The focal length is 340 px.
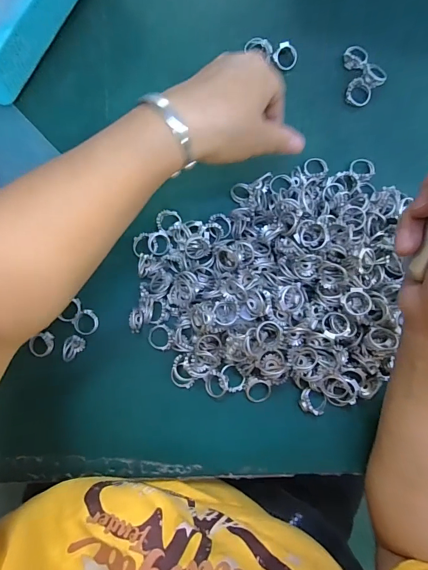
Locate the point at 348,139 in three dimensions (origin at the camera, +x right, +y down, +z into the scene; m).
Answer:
(0.126, -0.137, 0.323)

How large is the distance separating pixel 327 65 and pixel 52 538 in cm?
42.5

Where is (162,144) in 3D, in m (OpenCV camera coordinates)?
(-0.030, -0.082, 0.202)

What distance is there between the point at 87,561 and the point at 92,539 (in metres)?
0.018

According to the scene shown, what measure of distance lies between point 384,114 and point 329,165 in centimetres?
7.3

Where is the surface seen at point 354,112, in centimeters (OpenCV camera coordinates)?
(13.4, -16.4, 32.7)

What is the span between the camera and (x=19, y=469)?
0.946 ft

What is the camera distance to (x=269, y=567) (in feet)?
0.668

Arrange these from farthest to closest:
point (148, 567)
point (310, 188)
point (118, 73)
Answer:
point (118, 73) > point (310, 188) > point (148, 567)

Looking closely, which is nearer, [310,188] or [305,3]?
[310,188]

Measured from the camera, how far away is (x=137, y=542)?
202 mm

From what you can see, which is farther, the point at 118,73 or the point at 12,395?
the point at 118,73

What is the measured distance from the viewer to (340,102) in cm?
32.9

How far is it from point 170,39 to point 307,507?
475 mm

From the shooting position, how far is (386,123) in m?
0.318

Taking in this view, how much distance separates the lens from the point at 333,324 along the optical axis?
273mm

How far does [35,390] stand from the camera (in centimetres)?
29.8

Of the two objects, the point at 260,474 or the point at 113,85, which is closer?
the point at 260,474

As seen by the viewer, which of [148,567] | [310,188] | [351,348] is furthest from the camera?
[310,188]

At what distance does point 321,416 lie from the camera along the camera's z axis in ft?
0.937

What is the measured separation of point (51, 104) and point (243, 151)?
0.219m

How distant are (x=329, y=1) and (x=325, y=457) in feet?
1.417

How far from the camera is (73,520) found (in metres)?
0.194
